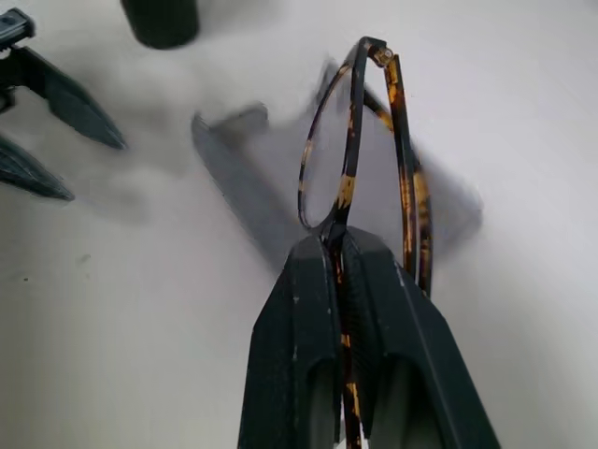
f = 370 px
Prompt: Which lies at the greater depth: the point at <221, 166> or the point at <135, 42>?
[A] the point at <221, 166> [B] the point at <135, 42>
Response: B

Prompt: Does the point at <467, 194> fall at a range of less than 300mm from the camera?
[A] Yes [B] No
Response: A

Prompt: Where along the depth axis is the point at <199, 102>, counting from the camera?
[A] 283mm [B] 487mm [C] 838mm [D] 1442mm
Response: A

Prompt: Next, the distance between the point at <135, 42> and the point at <224, 140>.
[A] 69mm [B] 146mm [C] 307mm [D] 648mm
Response: B

Prompt: Guess how far the point at <224, 140> is from the lens.
[A] 516mm [B] 263mm [C] 1009mm
Response: B

Prompt: Work out how far the point at <334, 245> is from the camera's viewpoint.
[A] 44mm [B] 22mm [C] 90mm
Response: C

